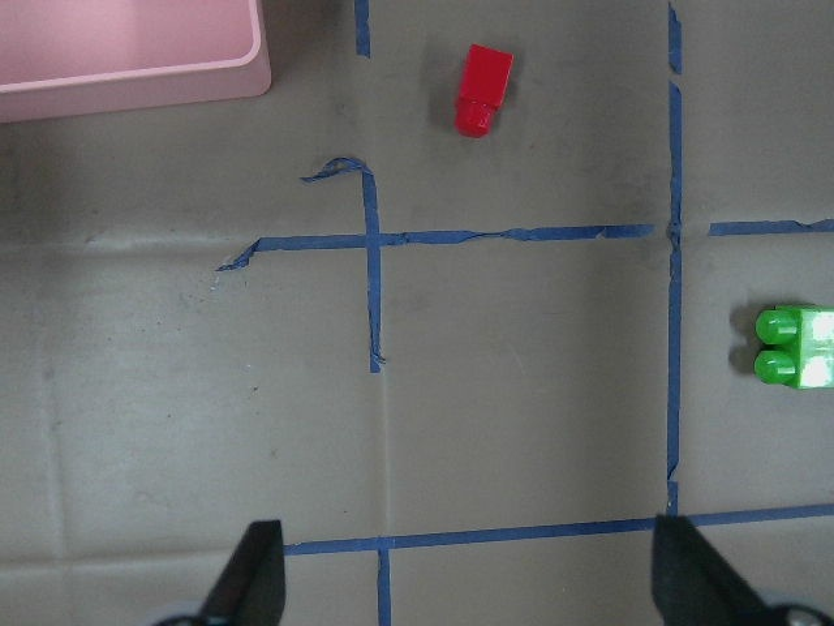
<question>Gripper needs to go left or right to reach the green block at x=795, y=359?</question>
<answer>Right.</answer>
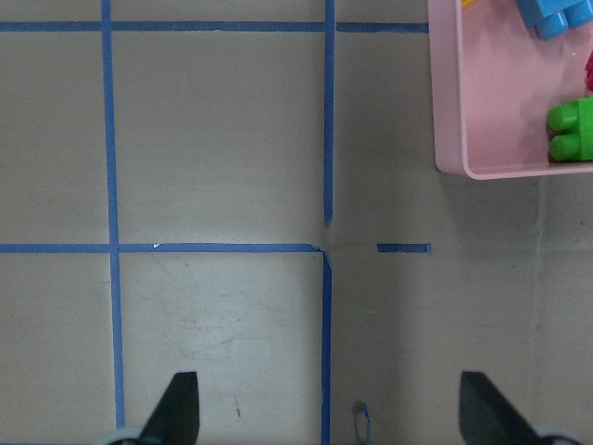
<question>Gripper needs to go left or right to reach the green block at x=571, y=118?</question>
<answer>Right.</answer>
